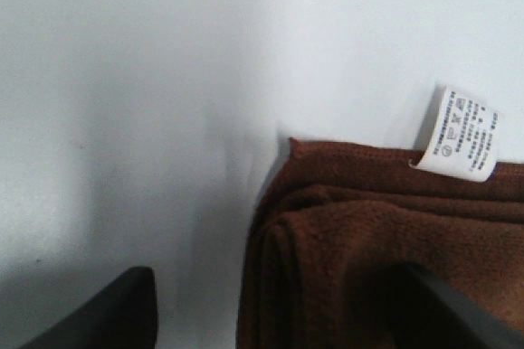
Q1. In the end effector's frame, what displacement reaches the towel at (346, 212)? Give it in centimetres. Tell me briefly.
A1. 2.0 cm to the right, 2.2 cm up and 0.6 cm forward.

